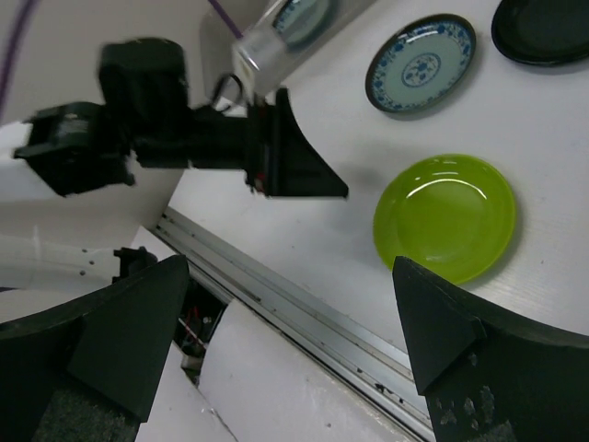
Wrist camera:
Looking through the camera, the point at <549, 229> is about 33.1 cm away.
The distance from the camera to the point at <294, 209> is 55.0 cm.
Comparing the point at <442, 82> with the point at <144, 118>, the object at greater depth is the point at <442, 82>.
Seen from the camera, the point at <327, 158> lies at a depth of 54.2 cm.
